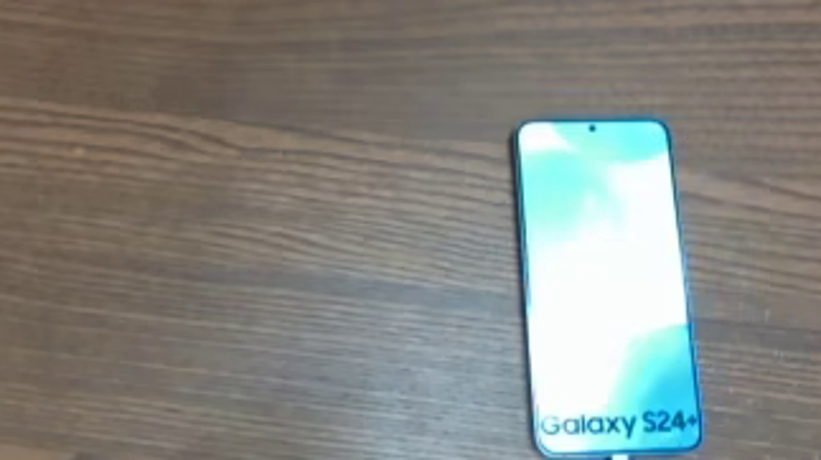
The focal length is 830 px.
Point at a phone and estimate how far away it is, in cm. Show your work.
Position in the image: (613, 382)
Endpoints: (591, 122), (620, 454)
Size in the image = √((620 - 591)² + (454 - 122)²) = 333 px
Real size ≈ 15.6 cm
Depth = focal length × real size / size in the image = 830 × 15.6 / 333 = 38.9 cm
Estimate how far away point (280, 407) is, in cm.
36.9
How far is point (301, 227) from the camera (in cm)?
38.7
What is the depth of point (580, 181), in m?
0.389
